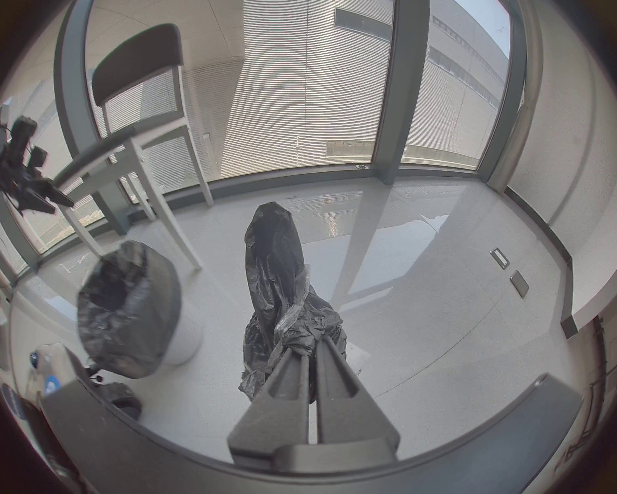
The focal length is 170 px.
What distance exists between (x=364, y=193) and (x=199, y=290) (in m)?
0.838

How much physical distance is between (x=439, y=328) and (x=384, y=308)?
0.607 ft

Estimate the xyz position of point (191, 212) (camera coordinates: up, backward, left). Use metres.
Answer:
(0.168, -0.709, 0.569)

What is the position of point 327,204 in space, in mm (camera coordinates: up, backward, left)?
(192, -753, -87)

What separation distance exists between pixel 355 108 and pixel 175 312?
106.6cm

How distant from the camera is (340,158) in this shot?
2.933 feet

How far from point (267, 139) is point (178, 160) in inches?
17.53

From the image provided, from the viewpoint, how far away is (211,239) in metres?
0.599

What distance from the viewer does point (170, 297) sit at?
23.9cm

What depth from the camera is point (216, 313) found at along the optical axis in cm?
41.8

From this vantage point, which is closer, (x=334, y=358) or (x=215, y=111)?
(x=334, y=358)

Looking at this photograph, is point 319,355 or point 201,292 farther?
point 201,292

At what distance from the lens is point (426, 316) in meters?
0.415

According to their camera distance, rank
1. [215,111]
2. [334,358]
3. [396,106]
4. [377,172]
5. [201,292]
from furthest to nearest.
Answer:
1. [377,172]
2. [396,106]
3. [215,111]
4. [201,292]
5. [334,358]

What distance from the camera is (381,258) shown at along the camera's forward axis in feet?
1.826

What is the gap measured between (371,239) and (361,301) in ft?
0.846

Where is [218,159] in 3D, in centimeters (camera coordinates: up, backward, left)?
(42.6, -71.1, 43.9)

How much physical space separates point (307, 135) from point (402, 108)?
49.7 cm

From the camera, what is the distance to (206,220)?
0.673 metres

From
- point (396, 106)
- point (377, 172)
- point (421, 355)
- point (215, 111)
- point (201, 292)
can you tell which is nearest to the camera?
point (421, 355)

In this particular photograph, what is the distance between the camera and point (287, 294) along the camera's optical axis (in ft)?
0.295

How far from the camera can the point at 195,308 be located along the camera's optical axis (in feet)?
1.370

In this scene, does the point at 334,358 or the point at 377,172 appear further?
the point at 377,172
